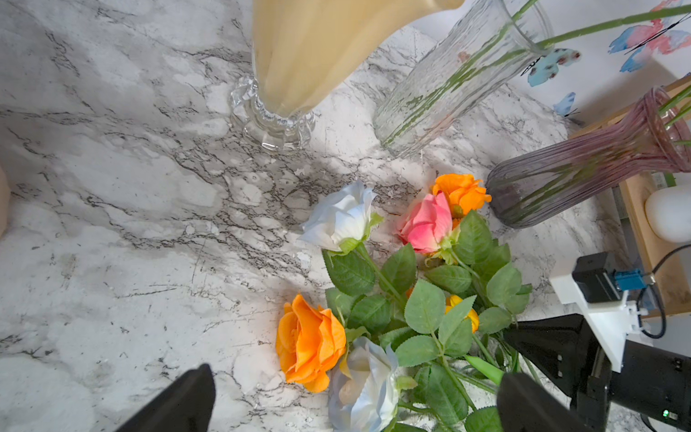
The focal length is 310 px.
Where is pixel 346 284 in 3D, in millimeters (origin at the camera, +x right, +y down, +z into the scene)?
(2, 61, 291)

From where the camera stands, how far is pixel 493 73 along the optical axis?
0.911ft

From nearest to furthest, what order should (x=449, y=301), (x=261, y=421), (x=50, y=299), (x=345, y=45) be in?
(x=345, y=45) < (x=50, y=299) < (x=261, y=421) < (x=449, y=301)

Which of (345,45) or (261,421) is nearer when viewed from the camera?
(345,45)

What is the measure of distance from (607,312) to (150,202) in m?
0.382

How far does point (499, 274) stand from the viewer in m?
0.333

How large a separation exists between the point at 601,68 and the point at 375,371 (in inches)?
27.70

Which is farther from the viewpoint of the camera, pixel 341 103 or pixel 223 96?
pixel 341 103

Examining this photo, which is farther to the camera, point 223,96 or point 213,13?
point 213,13

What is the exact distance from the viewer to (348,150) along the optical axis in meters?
0.367

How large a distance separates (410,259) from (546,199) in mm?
241

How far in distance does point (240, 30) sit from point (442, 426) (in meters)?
0.446

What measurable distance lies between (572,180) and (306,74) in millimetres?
349

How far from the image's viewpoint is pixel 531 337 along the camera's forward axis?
0.310m

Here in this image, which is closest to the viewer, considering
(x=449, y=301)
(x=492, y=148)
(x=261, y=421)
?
(x=261, y=421)

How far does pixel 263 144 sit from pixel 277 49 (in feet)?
0.375

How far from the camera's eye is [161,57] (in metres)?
0.295

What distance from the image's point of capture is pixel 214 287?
26.3 cm

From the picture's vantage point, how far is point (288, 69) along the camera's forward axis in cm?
22.5

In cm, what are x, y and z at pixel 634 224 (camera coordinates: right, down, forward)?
(52.5, 1.4, 54.2)

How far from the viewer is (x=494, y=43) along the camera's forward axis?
26.0 centimetres

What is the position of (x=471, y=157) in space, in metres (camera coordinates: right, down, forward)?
(0.199, -0.086, 0.477)

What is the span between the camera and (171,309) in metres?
0.246
